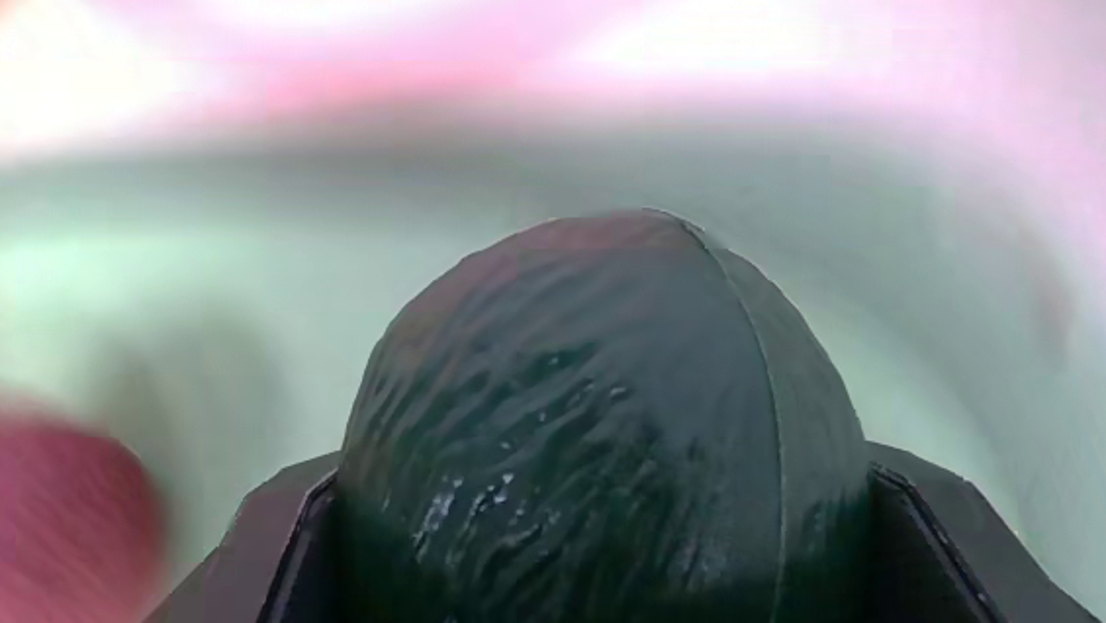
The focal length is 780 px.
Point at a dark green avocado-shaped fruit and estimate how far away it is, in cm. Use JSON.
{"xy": [601, 504], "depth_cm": 6.3}
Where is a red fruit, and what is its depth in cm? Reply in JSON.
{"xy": [28, 533], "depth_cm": 11.7}
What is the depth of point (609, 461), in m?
0.064
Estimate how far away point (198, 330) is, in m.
0.158
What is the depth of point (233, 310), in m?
0.155
